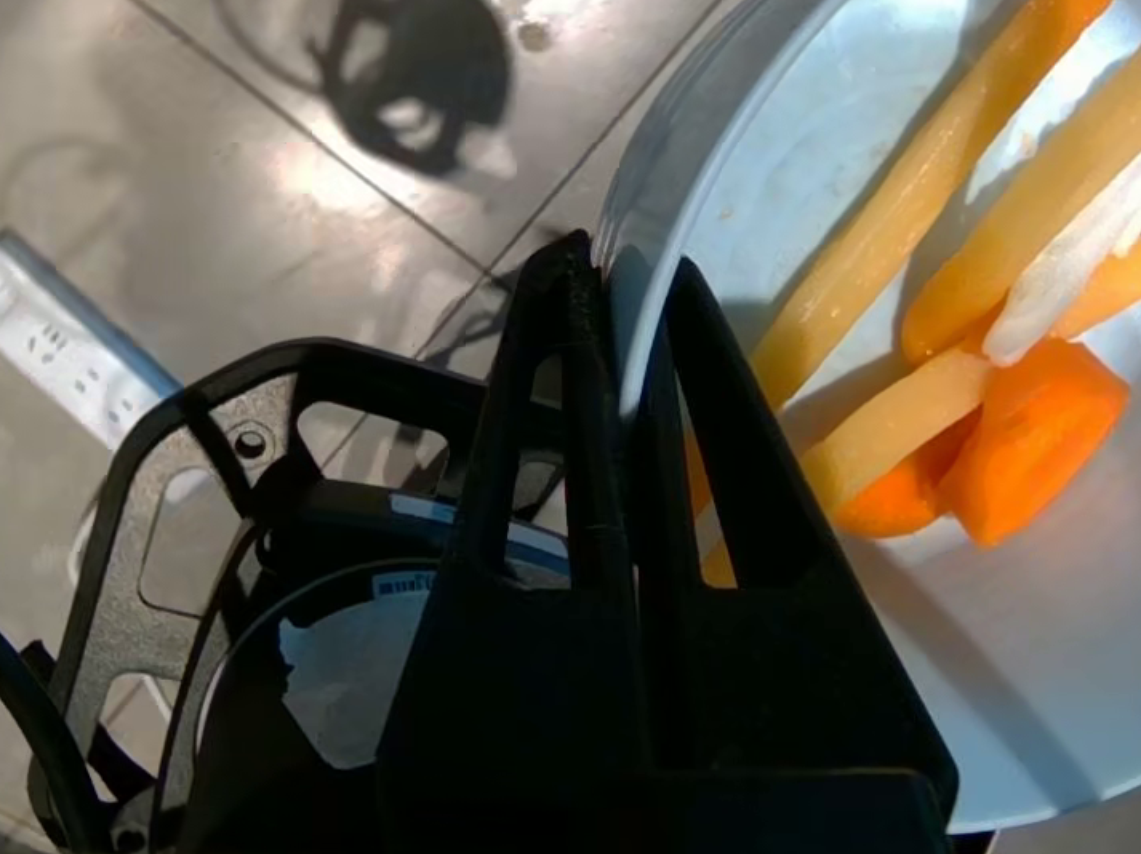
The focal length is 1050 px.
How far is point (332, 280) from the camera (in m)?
0.715
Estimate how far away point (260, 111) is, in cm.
67.4
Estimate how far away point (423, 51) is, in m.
0.672
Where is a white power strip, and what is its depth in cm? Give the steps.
Pixel: (15, 298)
Edges: (26, 375), (90, 304)
Apparent size = √((90 − 26)² + (375 − 304)²) = 96 px
Real size ≈ 6.1 cm
Depth = focal length × real size / apparent size = 1050 × 6.1 / 96 = 66.7 cm
